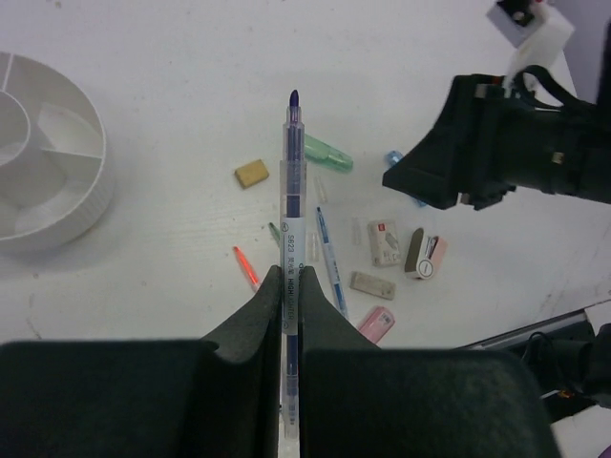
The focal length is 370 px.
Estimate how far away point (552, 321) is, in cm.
53.4
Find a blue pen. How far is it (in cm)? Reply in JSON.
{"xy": [327, 248], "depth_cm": 43.5}
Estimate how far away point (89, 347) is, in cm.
3.6
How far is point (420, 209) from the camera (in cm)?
49.8
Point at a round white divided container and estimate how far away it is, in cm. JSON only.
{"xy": [55, 174], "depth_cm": 30.9}
